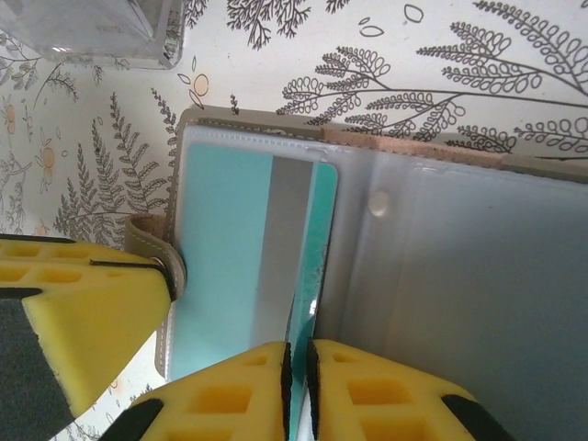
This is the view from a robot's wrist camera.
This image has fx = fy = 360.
pixel x=232, y=206 depth (from camera) (cm) = 10
straight-line distance the card holder at x=478, y=276 to the teal card at x=220, y=248 (cm) = 7
distance from camera to the card holder at x=478, y=276 (cm) = 7
